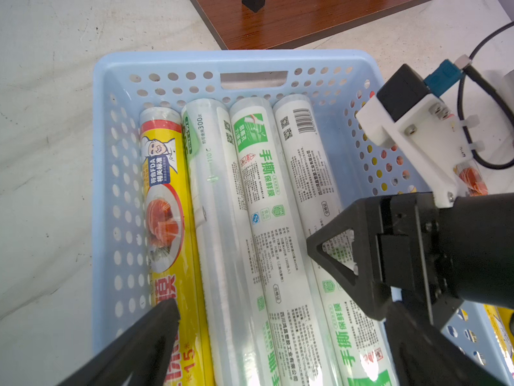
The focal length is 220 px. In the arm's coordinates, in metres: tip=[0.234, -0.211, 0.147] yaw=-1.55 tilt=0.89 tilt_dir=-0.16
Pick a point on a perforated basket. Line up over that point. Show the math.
Perforated basket: pixel (103, 167)
Spot straight below the gripper: (262, 301)
Error right in the image ~ -0.116 m
Error up in the image ~ 0.078 m
Image right, in the arm's axes = (cos(yaw), sin(yaw)) = (cos(-1.55), sin(-1.55)) = (0.021, -1.000)
Image up, in the arm's axes = (-sin(yaw), cos(yaw)) = (1.000, 0.021)
Move = error right * image right + error up * image up = -0.116 * (0.021, -1.000) + 0.078 * (1.000, 0.021) = (0.076, 0.118) m
Goal = tip + move = (0.234, -0.211) + (0.076, 0.118) = (0.310, -0.093) m
Length of the move = sqrt(0.076**2 + 0.118**2) = 0.140 m
Lined up before moving (within 0.02 m)? 0.140 >= 0.02, so no
